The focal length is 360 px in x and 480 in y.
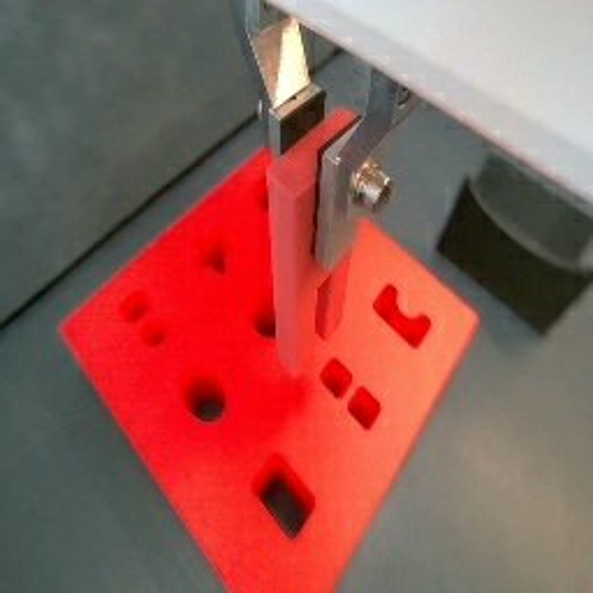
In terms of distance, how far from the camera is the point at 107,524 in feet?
0.852

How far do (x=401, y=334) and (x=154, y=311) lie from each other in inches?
7.79

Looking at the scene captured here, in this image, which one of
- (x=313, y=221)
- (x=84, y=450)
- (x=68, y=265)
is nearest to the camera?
(x=313, y=221)

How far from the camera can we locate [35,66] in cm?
31.9

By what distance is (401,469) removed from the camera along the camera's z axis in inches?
11.22

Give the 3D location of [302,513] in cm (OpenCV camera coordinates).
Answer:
(0.9, 11.7, 26.2)

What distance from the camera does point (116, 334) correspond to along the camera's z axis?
0.877ft

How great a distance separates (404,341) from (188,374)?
0.161 m

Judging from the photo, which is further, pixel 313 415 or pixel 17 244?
pixel 17 244

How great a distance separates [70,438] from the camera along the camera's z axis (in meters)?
0.284

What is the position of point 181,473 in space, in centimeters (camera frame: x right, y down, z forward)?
(-6.8, 8.3, 22.8)

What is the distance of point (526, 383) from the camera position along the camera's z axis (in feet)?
1.051

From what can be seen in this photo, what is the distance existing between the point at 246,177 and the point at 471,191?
204mm

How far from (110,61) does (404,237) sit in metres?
0.326

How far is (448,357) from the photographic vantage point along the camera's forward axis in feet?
0.888

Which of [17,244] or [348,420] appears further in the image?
[17,244]

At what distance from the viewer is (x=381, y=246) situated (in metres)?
0.314

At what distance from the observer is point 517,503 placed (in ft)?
0.908

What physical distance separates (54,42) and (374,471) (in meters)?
0.383

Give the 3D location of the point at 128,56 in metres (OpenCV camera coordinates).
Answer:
(-0.163, -0.184, 0.363)

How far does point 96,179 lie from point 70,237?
0.049 m

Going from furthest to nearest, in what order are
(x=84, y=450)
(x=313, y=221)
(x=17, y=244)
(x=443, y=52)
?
1. (x=17, y=244)
2. (x=84, y=450)
3. (x=313, y=221)
4. (x=443, y=52)

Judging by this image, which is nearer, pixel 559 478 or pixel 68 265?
pixel 559 478
